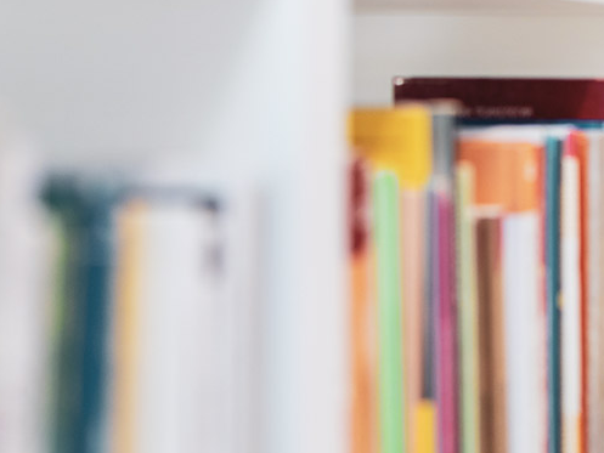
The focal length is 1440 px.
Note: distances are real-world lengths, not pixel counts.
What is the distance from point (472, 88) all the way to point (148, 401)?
2.34 feet

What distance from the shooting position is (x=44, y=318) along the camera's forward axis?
0.50 metres

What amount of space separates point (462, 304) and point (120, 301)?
0.97 feet

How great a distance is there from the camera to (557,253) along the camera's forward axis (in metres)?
0.91

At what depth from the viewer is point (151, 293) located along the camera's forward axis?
0.53 metres

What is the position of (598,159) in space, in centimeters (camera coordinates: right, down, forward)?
(20, -5, 97)

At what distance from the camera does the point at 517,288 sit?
2.77 ft

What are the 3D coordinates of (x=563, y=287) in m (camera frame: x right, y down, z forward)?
(0.17, 0.04, 0.92)

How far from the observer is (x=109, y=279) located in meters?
0.52

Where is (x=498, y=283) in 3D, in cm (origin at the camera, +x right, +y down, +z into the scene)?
(11, 3, 82)

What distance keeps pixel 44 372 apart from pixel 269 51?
16 cm

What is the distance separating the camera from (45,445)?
508 millimetres

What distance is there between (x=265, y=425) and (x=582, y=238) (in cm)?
43

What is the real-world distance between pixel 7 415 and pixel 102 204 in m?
0.08

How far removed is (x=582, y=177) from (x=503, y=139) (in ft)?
0.31

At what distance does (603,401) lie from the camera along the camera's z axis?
100 centimetres

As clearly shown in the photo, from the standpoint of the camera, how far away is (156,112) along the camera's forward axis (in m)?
0.60

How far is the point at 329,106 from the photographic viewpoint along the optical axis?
1.96 ft
